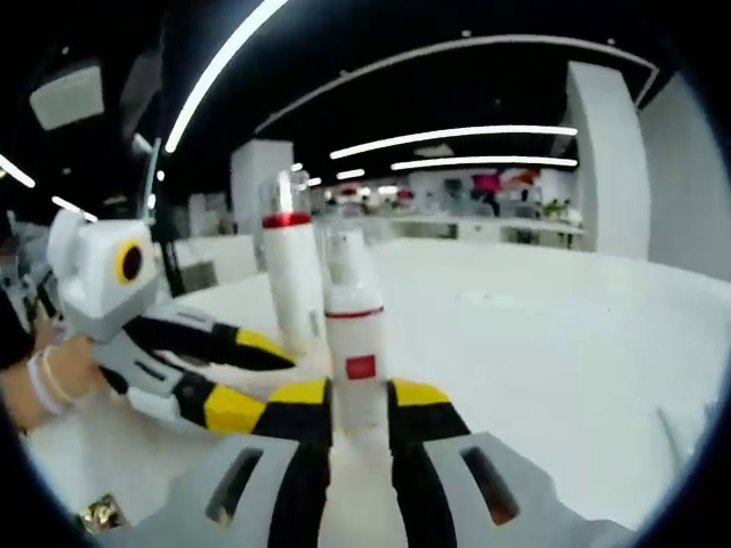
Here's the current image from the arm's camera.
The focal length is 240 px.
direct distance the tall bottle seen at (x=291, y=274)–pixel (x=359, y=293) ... 4 inches.
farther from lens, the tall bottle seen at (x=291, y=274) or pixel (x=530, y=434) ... The tall bottle seen at (x=291, y=274).
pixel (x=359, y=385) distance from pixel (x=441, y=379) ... 3 inches.
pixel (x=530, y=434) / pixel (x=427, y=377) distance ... 4 inches.
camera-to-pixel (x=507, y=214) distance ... 135 inches.
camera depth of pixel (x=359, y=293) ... 4 inches.
